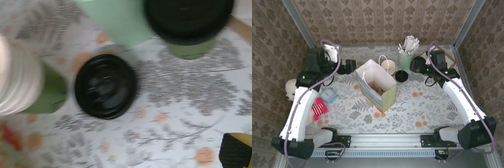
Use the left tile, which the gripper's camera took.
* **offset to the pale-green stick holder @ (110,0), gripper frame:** Right by 0.00 meters, up by 0.03 meters, forward by 0.17 meters
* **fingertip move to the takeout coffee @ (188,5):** Right by 0.08 meters, up by 0.03 meters, forward by 0.14 meters
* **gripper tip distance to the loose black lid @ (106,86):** 0.23 meters
